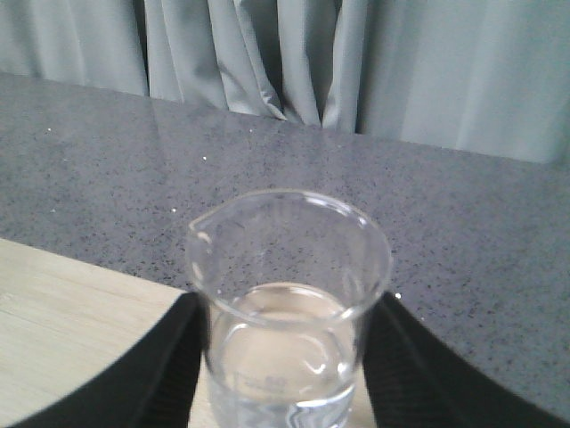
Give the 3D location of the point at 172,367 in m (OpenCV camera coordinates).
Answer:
(-0.023, 0.032, 0.087)

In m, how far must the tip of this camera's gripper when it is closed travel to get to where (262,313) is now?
0.015

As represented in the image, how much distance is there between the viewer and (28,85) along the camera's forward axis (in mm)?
620

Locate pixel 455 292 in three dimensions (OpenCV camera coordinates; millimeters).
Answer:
(107, 56, 281)

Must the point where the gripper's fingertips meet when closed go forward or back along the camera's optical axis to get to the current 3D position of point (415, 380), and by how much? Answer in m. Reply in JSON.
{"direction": "back", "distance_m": 0.036}

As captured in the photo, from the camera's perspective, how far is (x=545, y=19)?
398mm

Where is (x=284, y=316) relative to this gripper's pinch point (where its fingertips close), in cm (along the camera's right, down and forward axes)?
(-0.2, 0.2, 1.5)

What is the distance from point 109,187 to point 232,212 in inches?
11.83

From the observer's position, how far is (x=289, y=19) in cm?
46.3

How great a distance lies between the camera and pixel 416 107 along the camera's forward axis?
50.2 centimetres

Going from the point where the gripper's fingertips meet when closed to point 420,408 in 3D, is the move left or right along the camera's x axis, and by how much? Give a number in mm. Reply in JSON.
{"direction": "right", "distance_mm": 23}

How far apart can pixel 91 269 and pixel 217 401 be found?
6.55 inches

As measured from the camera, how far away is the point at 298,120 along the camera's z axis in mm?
534

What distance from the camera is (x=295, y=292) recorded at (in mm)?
130

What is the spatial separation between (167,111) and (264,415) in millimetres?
491

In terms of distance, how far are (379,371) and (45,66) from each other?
0.711m

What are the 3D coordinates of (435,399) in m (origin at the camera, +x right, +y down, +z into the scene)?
(0.024, 0.031, 0.071)

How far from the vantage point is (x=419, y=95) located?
0.496 m

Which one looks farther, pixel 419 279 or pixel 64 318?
pixel 419 279

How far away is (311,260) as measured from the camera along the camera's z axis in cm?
12.8

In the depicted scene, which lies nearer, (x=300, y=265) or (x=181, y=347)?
(x=181, y=347)

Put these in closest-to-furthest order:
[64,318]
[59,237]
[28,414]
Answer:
[28,414] < [64,318] < [59,237]

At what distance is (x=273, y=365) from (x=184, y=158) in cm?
35.4

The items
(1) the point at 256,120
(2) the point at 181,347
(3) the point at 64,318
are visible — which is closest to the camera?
(2) the point at 181,347

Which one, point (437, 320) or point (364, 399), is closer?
point (364, 399)

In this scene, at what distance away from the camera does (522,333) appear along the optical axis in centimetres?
25.4

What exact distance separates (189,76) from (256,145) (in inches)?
6.12
